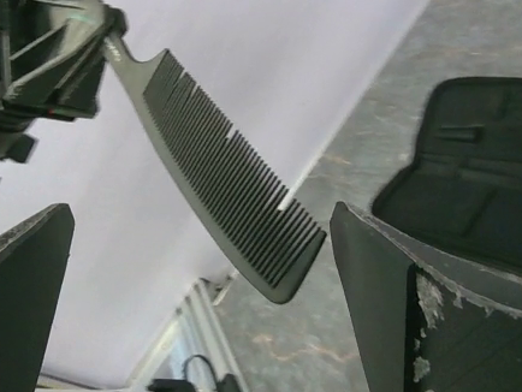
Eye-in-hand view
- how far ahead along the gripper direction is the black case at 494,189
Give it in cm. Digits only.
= 19.4
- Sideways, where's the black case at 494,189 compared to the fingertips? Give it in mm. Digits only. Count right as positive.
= +296
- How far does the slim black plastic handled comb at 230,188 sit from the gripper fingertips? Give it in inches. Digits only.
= 0.6
